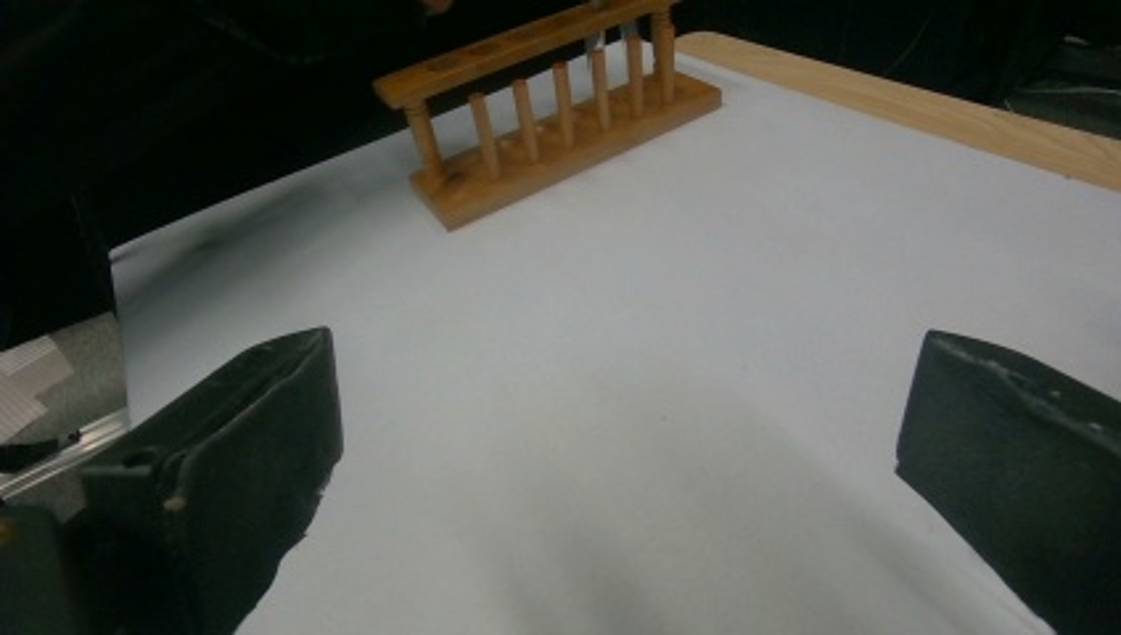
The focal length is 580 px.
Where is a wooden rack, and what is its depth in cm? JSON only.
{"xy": [469, 183], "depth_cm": 39.6}
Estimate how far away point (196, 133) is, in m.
0.472
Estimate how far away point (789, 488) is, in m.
0.222
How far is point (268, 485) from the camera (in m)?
0.071
